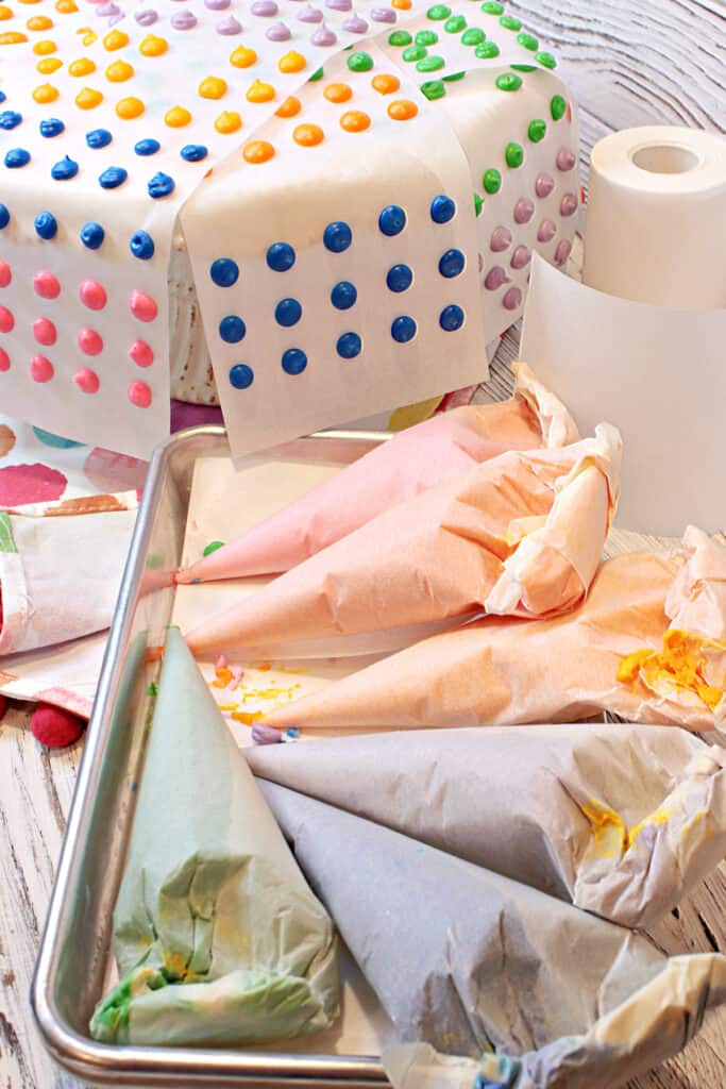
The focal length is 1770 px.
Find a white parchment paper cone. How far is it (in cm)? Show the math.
Location: (459, 936)
Edge pixels: (264, 791), (606, 1010)
Apparent size = √((606 - 264)² + (1010 - 791)²) = 406 px
True size ≈ 14.2 cm
Distance from the camera = focal length × true size / apparent size = 1770 × 14.2 / 406 = 61.9 cm
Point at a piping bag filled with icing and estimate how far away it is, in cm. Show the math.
Location: (449, 554)
Edge pixels: (190, 646), (615, 492)
Apparent size = √((615 - 190)² + (646 - 492)²) = 452 px
True size ≈ 19.5 cm
Distance from the camera = focal length × true size / apparent size = 1770 × 19.5 / 452 = 76.4 cm
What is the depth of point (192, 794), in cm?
67.5
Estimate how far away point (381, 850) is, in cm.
65.7
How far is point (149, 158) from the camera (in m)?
0.87
